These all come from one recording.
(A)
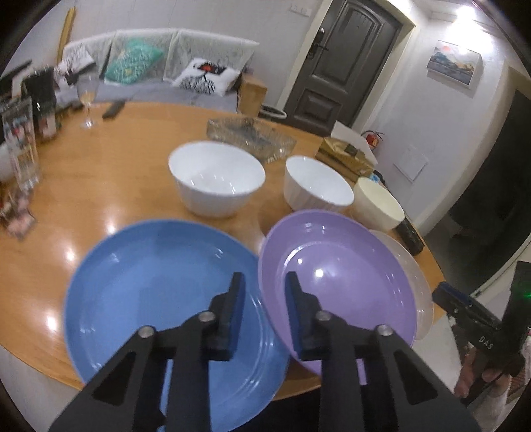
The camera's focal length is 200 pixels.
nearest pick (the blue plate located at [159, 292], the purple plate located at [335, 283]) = the blue plate
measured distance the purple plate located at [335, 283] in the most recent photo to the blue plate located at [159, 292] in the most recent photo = 18.5 centimeters
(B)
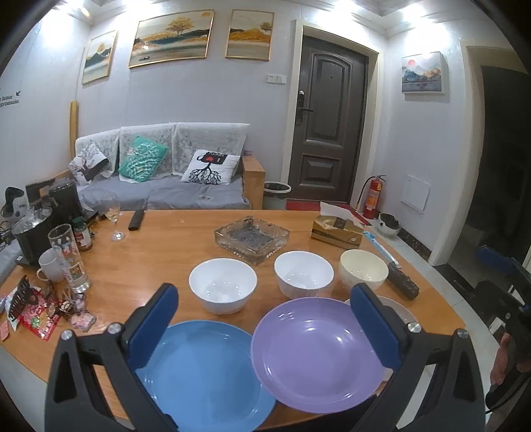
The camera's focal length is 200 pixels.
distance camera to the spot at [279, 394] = 17.4 centimeters
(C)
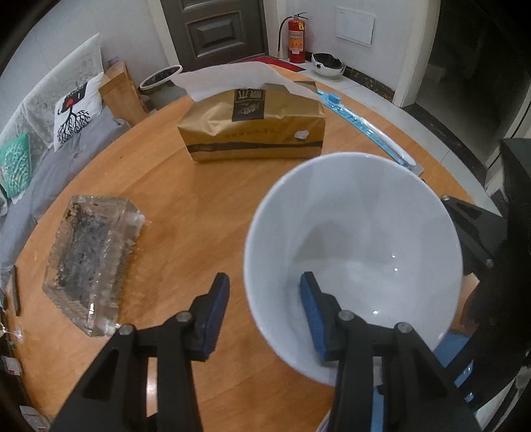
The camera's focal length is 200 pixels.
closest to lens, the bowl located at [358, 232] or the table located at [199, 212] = the bowl
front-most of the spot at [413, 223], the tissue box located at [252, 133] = the spot at [413, 223]
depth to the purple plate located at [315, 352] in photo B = 25.4 centimeters
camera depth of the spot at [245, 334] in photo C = 15.4 centimeters
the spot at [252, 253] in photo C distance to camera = 8.8 centimeters
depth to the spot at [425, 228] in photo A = 138.7 centimeters
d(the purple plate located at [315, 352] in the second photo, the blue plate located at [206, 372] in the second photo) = 16.4 centimeters
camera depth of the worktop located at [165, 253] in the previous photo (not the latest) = 48.4 centimeters
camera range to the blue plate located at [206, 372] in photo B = 22.7 centimeters
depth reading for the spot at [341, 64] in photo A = 149.2 centimeters
